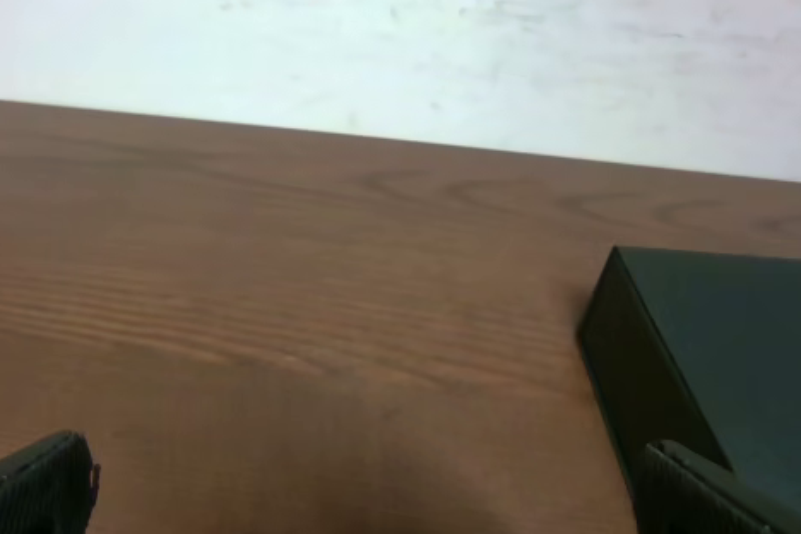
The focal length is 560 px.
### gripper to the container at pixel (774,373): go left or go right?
right

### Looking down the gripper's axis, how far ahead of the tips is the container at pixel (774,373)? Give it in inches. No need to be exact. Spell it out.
six inches

